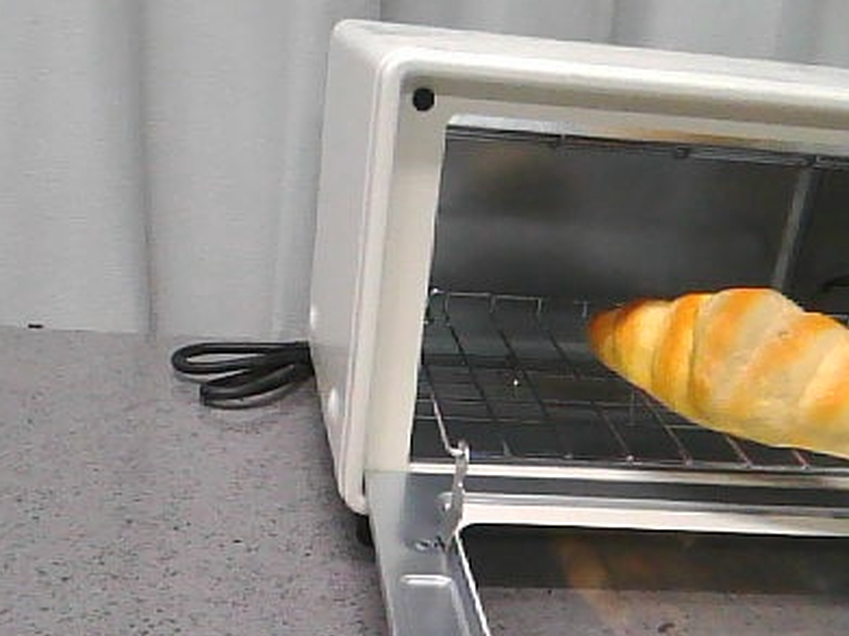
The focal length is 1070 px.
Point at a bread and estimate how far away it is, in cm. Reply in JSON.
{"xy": [758, 370], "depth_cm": 40.2}
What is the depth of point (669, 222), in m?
0.619
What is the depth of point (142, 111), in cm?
64.9
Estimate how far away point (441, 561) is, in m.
0.380
